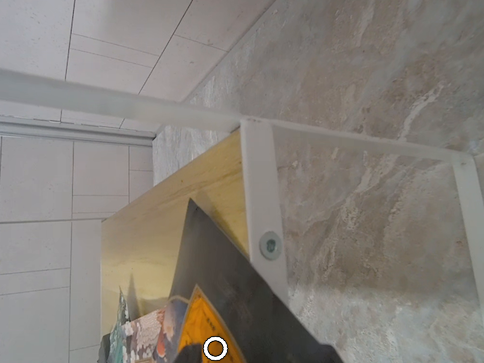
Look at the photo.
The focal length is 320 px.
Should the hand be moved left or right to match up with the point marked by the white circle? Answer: Left
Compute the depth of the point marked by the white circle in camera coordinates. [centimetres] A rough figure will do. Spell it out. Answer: Ten centimetres
